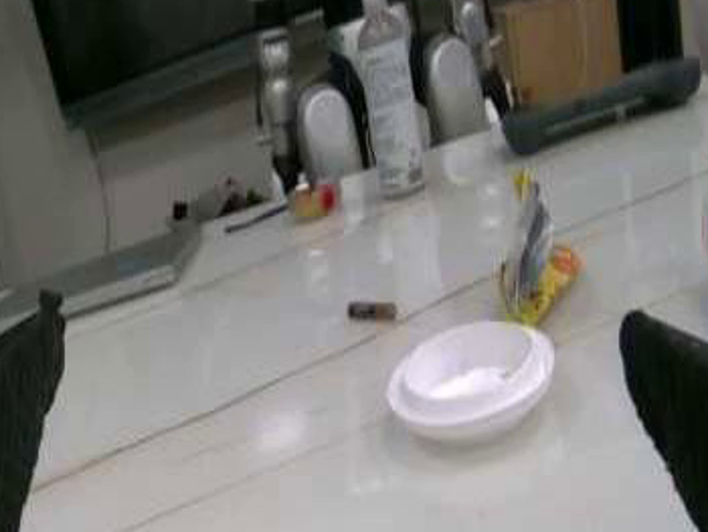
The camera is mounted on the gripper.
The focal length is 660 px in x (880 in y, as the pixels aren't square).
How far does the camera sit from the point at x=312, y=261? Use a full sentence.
The distance between the lens and the point at x=312, y=261 is 70.9 cm.
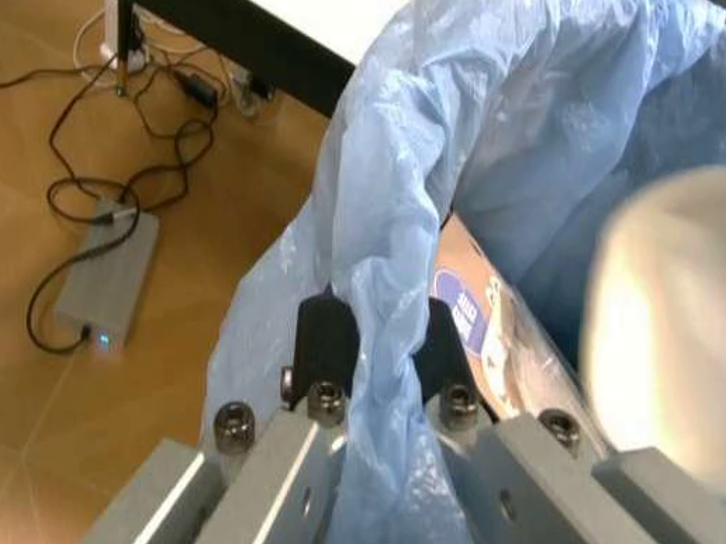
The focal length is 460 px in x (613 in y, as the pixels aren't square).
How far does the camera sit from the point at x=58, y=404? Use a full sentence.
The distance between the lens and the point at x=58, y=404 is 81.4 cm.
